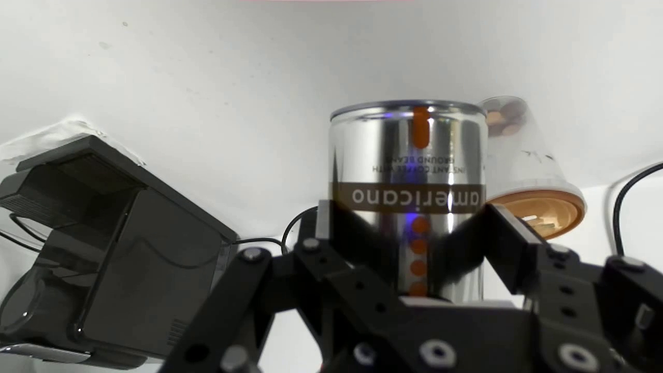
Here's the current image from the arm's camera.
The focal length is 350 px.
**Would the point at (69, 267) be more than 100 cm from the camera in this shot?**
Nope

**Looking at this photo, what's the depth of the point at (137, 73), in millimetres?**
About 382 mm

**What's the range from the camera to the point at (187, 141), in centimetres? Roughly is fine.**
About 47 cm

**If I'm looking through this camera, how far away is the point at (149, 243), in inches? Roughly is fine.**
About 20 in

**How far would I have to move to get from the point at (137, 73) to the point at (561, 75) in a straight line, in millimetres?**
About 440 mm

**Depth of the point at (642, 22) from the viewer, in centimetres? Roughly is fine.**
About 31 cm

